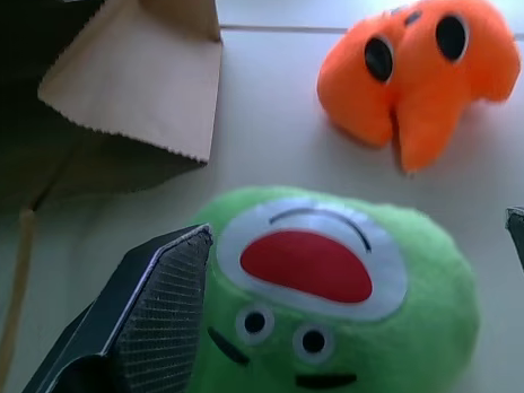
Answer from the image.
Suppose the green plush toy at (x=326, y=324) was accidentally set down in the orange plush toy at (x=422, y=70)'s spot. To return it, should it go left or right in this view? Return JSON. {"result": "left"}
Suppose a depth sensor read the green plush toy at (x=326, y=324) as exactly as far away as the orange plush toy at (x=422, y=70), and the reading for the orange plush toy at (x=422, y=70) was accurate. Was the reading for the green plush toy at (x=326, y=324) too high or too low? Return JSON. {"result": "too high"}
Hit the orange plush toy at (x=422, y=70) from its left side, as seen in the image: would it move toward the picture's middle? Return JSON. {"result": "no"}
